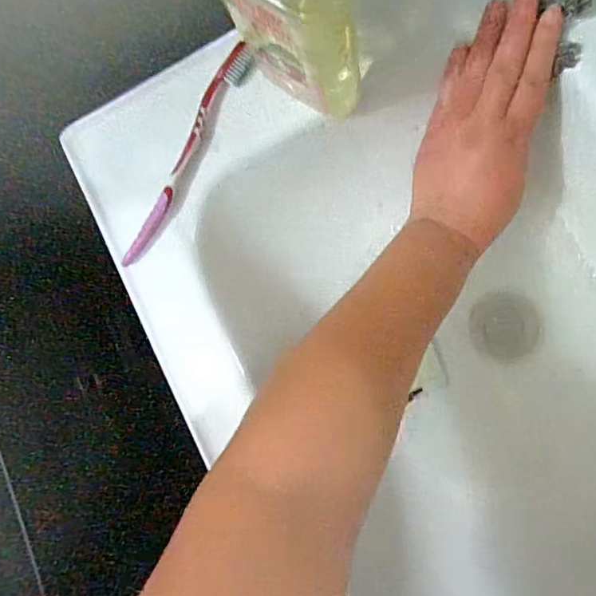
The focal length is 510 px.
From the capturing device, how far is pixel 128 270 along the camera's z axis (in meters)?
0.390

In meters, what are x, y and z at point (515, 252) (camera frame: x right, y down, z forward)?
(0.192, -0.041, 0.446)

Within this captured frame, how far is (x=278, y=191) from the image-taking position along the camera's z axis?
1.291 feet

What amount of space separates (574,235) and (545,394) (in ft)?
0.453

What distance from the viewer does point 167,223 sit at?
0.391 meters

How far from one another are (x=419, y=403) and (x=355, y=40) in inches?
11.78

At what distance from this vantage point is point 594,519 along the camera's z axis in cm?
40.3

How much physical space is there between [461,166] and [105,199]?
0.269 m

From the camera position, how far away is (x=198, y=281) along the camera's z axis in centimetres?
39.8

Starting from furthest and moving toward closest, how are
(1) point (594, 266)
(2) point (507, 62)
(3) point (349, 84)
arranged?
(1) point (594, 266) > (3) point (349, 84) > (2) point (507, 62)

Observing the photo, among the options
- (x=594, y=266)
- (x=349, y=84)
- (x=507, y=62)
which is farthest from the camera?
(x=594, y=266)

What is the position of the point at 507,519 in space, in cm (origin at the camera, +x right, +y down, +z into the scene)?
(17.2, 18.2, 42.0)

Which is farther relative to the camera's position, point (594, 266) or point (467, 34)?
point (594, 266)

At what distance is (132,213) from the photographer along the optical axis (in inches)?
16.24

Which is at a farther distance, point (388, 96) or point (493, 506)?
point (493, 506)

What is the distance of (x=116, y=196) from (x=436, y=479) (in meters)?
0.352

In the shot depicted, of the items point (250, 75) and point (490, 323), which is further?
point (490, 323)

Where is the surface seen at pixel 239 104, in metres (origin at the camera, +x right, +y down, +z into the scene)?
(-0.044, -0.146, 0.380)

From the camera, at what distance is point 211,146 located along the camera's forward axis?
0.386 metres

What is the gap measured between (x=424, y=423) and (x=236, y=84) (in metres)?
0.318

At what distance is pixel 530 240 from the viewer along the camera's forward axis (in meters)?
0.441

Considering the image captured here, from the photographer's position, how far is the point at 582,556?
1.306 feet

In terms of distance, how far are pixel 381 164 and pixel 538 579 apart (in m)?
0.347
